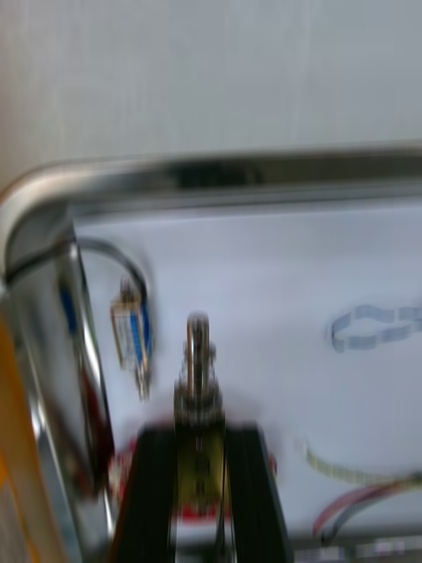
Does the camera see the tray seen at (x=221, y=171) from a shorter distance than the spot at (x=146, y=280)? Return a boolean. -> true
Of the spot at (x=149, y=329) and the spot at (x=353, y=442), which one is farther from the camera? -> the spot at (x=353, y=442)
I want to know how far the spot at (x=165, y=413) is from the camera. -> 0.184 metres
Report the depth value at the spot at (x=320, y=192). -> 0.130 metres
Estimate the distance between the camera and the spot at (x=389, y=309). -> 0.169 metres
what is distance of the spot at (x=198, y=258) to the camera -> 0.157 metres
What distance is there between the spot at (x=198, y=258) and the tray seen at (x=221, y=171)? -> 0.048 metres
